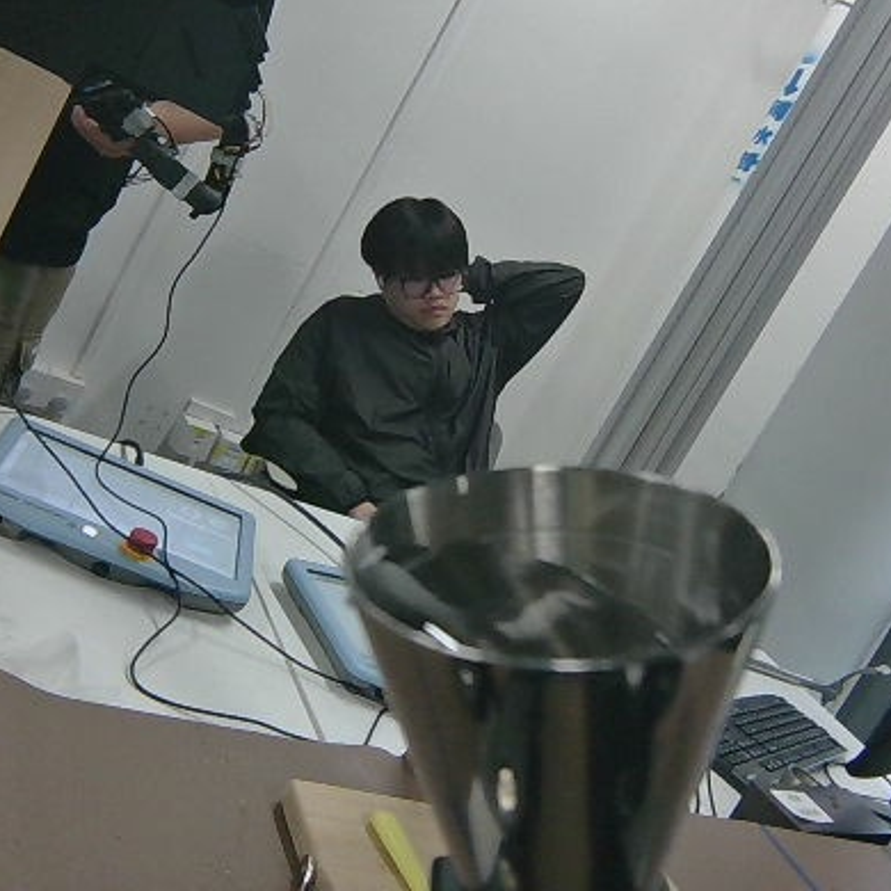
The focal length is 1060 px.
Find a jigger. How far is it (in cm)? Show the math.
Position in the image: (560, 688)
Endpoints: (387, 678), (741, 678)
Span in pixels = 741 - 387 = 354 px
Actual span ≈ 7.0 cm
Distance from the camera = focal length * actual span / span in pixels = 1060 * 7.0 / 354 = 21.0 cm
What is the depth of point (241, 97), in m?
1.175
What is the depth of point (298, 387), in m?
2.013
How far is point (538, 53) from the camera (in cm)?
274.4
